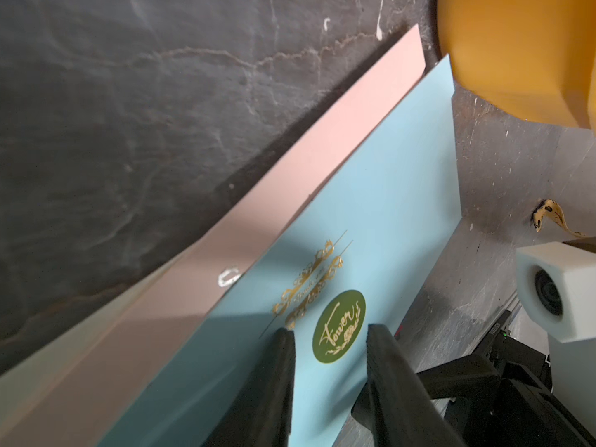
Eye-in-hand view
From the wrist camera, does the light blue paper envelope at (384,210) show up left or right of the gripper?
right
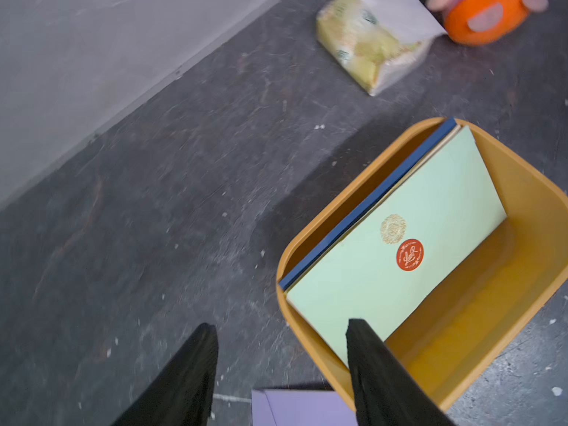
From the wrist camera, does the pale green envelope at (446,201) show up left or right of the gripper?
right
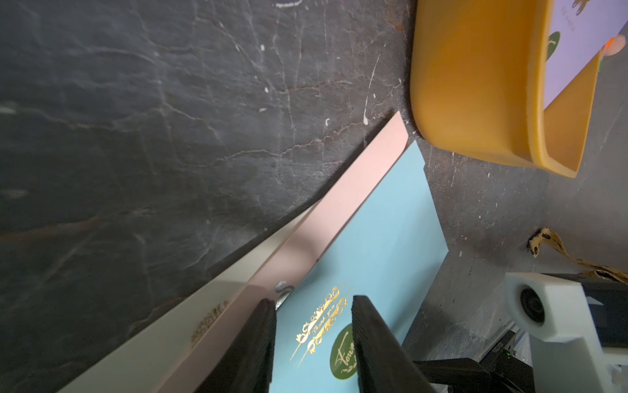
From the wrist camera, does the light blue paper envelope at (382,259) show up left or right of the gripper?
right
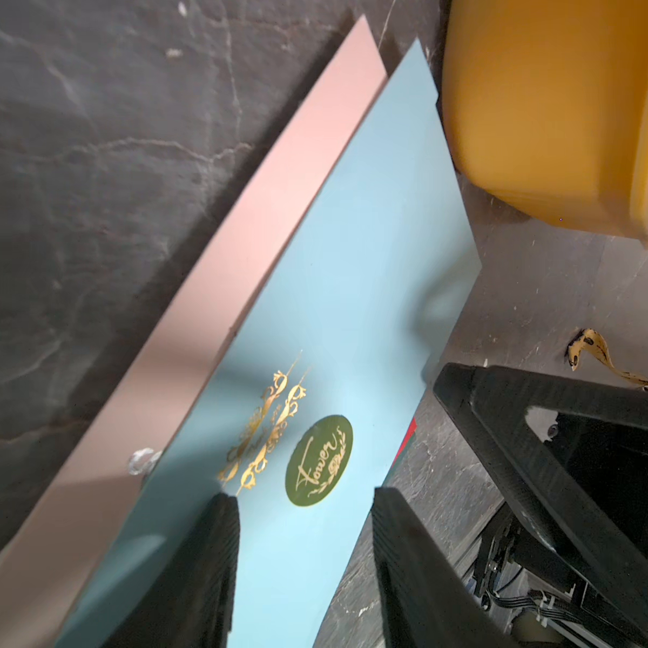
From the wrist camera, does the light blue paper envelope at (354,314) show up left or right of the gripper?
right
